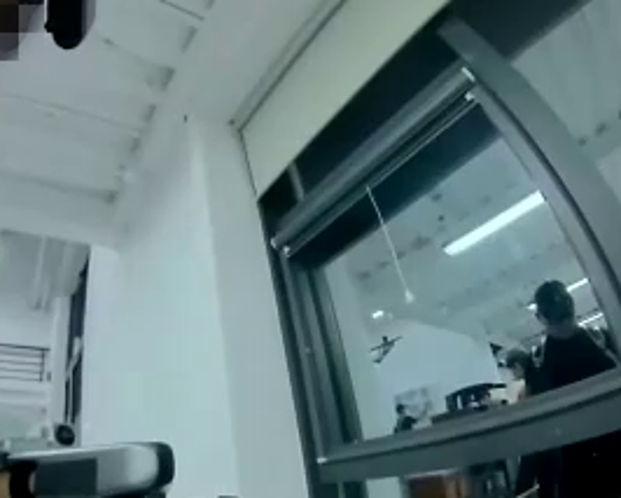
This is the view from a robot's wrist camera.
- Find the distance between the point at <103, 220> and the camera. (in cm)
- 214.8 cm from the camera.
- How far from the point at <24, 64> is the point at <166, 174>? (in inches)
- Roughly 37.4 in.
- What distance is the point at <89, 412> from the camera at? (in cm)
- 205.3 cm.
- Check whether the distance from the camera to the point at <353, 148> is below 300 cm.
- yes
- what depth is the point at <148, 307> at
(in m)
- Close to 1.523 m.
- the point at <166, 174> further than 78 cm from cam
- yes
